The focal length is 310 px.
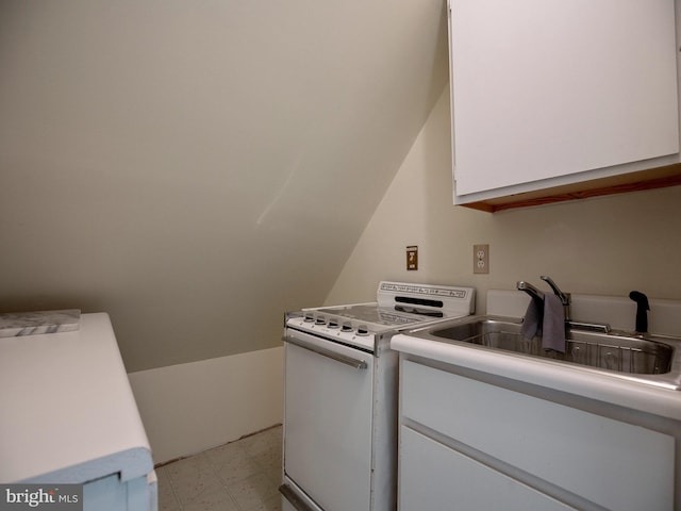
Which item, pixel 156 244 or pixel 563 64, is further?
pixel 156 244

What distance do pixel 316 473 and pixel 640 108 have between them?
1662 mm

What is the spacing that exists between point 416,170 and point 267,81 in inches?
37.9

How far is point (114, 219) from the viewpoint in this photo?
1.27m

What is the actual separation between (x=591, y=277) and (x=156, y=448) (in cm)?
249

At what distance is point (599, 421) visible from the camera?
0.65m

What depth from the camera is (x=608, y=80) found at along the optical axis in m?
0.87

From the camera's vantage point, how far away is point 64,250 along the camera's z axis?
1.26 m

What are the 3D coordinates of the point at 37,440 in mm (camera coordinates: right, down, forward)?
(-470, 287, 477)

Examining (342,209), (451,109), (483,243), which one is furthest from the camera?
(342,209)

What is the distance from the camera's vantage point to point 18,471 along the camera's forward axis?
413mm

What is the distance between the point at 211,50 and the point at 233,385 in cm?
202

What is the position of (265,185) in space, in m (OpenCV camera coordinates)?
(-0.37, -0.34, 1.50)

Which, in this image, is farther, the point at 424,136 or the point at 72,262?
the point at 424,136

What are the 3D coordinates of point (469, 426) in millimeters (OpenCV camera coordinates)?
(359, 474, 852)

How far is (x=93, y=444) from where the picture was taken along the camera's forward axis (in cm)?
47

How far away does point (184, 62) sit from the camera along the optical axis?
1.04 metres

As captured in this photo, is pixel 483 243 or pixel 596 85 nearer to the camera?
pixel 596 85

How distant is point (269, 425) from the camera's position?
7.77 feet

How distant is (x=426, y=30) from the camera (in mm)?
1394

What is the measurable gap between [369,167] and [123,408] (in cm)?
154

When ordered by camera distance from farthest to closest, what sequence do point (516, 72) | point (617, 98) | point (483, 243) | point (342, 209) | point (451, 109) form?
point (342, 209) > point (483, 243) > point (451, 109) > point (516, 72) > point (617, 98)

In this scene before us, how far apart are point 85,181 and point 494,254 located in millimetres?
1729
